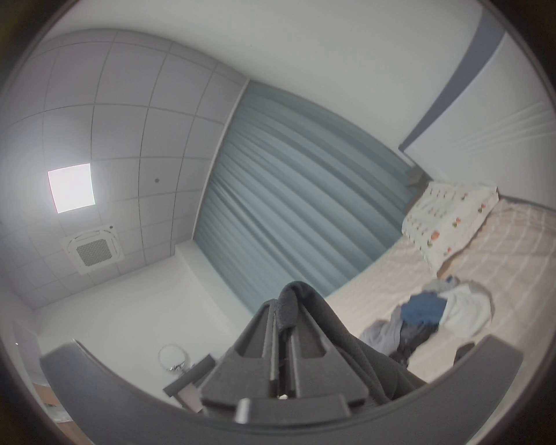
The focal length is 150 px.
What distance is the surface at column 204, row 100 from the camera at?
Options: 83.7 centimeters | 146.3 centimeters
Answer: 146.3 centimeters
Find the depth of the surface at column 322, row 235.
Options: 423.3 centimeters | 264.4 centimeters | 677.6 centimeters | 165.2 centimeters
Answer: 165.2 centimeters
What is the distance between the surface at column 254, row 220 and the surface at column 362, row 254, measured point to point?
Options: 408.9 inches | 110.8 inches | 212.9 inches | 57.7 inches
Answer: 57.7 inches
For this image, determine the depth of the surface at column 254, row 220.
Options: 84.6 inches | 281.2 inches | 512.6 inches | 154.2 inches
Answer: 84.6 inches
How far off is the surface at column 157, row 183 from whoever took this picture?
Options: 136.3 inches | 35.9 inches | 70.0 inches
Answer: 70.0 inches
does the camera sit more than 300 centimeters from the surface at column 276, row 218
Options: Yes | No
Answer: No
